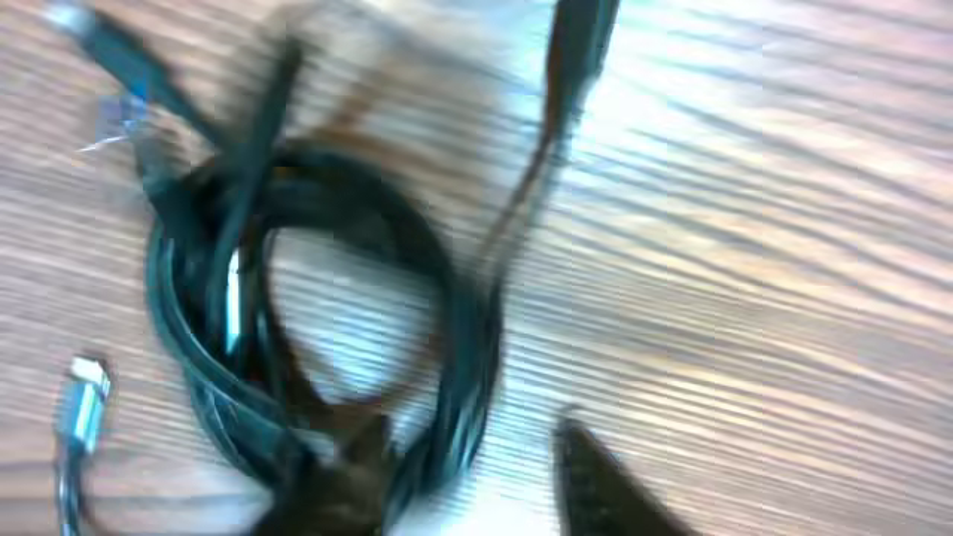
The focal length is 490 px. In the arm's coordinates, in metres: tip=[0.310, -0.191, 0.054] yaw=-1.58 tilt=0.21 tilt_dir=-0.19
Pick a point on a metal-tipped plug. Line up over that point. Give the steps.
Metal-tipped plug: pixel (87, 384)
Spot straight below the gripper: (468, 326)
Error right in the image: about -0.128 m
Error up in the image: about -0.022 m
Image right, in the arm's axes = (cos(yaw), sin(yaw)) = (cos(-1.58), sin(-1.58)) = (-0.009, -1.000)
Image up, in the arm's axes = (-sin(yaw), cos(yaw)) = (1.000, -0.009)
Move = error right * image right + error up * image up = -0.128 * (-0.009, -1.000) + (-0.022) * (1.000, -0.009) = (-0.021, 0.128) m
New position = tip + move = (0.310, -0.191) + (-0.021, 0.128) = (0.289, -0.063) m
Distance to move = sqrt((-0.021)^2 + 0.128^2) = 0.130 m
Lined up to begin with (within 0.02 m)? 0.130 >= 0.02, so no
